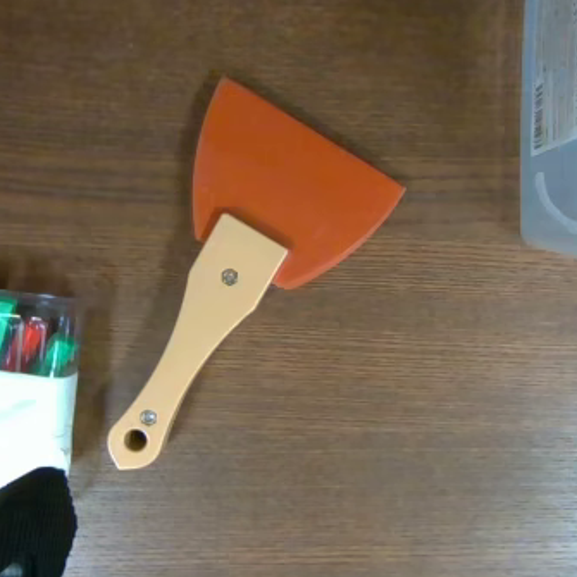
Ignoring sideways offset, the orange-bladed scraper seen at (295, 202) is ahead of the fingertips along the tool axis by 0.179 m.
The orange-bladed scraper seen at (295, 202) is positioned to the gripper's left.
